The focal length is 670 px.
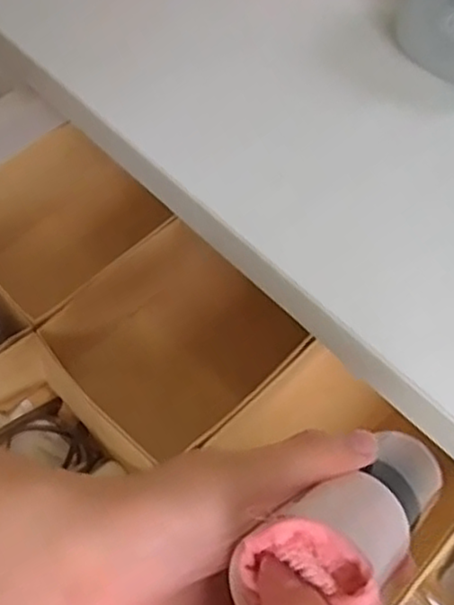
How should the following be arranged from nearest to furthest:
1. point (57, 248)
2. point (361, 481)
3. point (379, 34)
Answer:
point (361, 481), point (379, 34), point (57, 248)

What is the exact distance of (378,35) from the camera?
1.424 ft

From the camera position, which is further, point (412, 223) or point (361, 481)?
point (412, 223)

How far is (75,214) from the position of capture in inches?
20.25

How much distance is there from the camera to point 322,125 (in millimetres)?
464

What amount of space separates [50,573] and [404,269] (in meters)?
0.323

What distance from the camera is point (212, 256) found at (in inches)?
19.23

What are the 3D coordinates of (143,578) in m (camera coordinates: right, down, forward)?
(-0.024, 0.076, 0.190)

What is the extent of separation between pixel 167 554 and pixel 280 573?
0.105 feet

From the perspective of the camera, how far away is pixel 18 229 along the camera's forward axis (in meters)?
0.497

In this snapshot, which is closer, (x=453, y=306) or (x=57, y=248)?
(x=453, y=306)

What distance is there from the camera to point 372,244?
462mm

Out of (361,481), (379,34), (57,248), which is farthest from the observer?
(57,248)

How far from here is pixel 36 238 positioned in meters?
0.514

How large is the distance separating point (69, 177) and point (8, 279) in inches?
3.92

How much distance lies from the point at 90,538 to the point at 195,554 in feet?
0.097

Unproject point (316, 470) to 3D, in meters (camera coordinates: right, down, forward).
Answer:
(0.026, 0.051, 0.219)

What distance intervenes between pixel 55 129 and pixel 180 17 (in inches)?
4.75

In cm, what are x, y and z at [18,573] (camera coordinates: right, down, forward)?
(-6.0, 7.7, 18.9)

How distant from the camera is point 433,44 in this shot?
40.0 cm

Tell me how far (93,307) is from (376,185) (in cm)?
20.3

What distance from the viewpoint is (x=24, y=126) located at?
421mm
